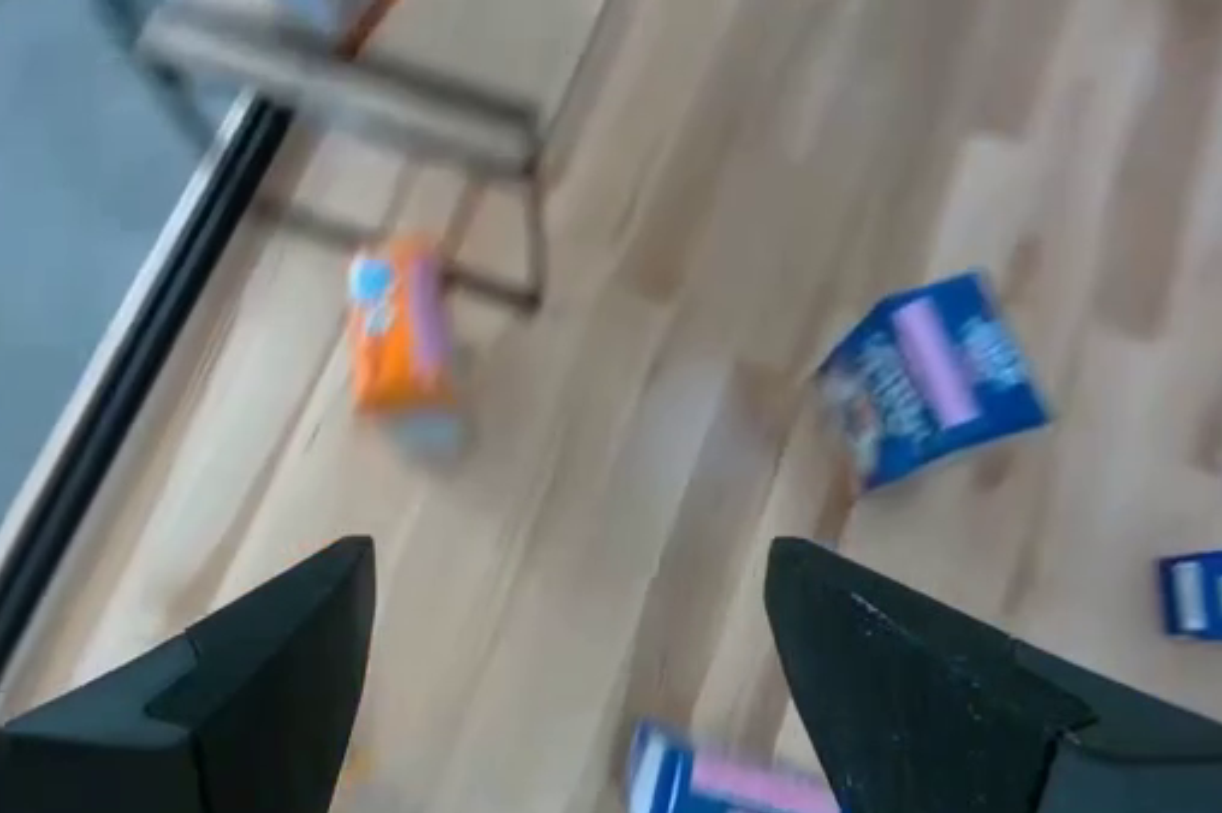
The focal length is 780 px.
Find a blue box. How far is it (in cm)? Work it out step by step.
Location: (1218, 580)
Edge pixels: (1215, 552), (1215, 641)
Span in pixels = 641 − 552 = 89 px
Actual span ≈ 4.2 cm
Depth = focal length × actual span ÷ span in pixels = 780 × 4.2 ÷ 89 = 36.8 cm
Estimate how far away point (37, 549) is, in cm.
44.4
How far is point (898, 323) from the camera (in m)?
0.329
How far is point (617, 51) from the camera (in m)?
0.513
